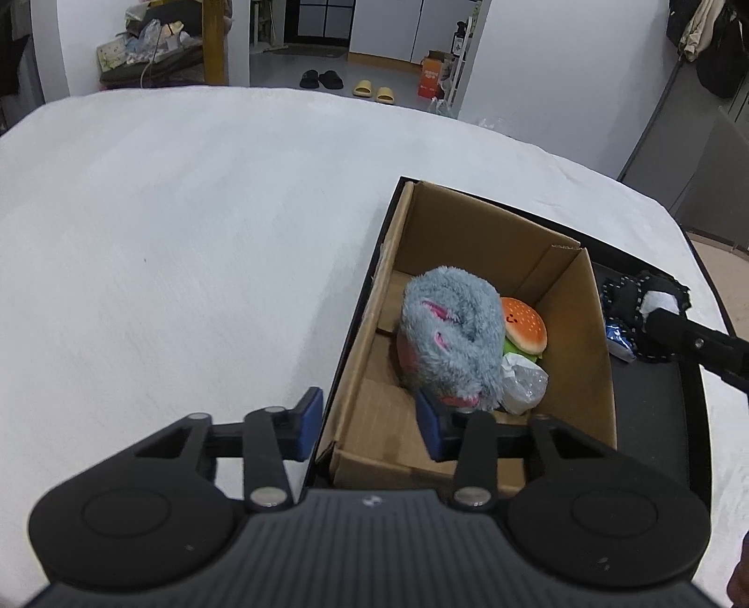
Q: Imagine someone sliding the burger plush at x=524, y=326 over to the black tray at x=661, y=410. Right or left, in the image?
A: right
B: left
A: A
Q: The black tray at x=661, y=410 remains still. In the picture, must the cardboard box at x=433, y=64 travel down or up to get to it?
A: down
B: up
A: A
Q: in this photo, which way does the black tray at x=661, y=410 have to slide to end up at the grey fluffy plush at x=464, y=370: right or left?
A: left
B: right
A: A
